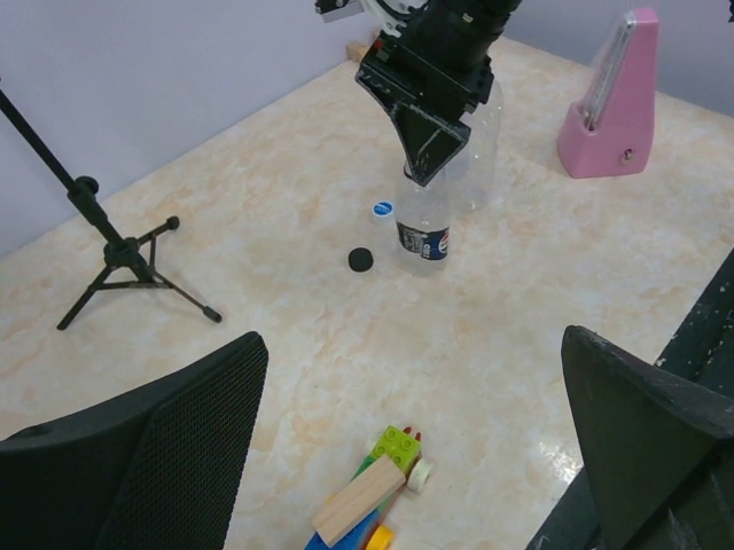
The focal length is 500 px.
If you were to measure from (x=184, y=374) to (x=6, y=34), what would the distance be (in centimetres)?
65.7

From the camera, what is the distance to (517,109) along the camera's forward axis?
2.518 ft

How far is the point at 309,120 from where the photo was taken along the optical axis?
2.661 feet

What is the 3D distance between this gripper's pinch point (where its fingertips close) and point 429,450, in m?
0.345

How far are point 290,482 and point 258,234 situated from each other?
12.82 inches

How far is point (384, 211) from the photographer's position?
0.640 m

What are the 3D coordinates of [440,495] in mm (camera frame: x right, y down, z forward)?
(66, 195, 432)

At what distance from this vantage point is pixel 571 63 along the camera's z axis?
83.3cm

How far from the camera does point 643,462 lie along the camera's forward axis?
92mm

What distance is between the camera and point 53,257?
2.259 feet

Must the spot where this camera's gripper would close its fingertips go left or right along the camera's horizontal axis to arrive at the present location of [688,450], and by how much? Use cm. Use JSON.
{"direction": "right", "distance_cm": 3.9}

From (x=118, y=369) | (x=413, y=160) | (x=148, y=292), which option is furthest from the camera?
(x=148, y=292)

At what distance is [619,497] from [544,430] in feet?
1.247

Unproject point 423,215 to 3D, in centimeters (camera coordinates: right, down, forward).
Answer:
(6.0, -6.1, 51.3)

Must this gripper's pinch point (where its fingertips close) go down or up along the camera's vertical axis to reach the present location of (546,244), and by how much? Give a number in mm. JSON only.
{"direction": "up", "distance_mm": 57}

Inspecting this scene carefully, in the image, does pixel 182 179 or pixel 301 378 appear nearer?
pixel 301 378

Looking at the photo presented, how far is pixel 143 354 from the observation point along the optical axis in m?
0.571

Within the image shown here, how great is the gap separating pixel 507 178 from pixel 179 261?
0.447 metres

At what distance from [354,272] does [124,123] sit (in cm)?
39.8

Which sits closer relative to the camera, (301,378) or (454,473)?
(454,473)

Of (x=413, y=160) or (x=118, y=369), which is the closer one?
(x=413, y=160)

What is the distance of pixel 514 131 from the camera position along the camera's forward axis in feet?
2.404

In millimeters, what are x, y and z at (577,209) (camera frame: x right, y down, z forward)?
(274, -86, 620)

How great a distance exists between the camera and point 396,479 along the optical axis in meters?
0.382

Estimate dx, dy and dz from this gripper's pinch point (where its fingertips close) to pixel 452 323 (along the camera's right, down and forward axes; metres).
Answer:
(0.080, 0.034, 0.391)

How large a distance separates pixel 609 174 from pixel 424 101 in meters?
0.387

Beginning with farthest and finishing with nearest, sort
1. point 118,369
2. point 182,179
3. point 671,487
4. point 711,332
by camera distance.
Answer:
point 182,179, point 118,369, point 711,332, point 671,487
